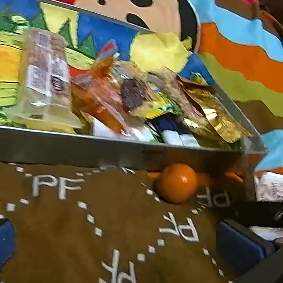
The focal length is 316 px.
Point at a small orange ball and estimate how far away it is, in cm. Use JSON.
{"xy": [176, 182], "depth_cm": 24.5}
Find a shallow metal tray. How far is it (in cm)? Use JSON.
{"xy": [46, 150], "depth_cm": 21.1}
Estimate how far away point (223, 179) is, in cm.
29.5
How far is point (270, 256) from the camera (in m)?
0.082
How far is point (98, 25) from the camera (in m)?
0.417
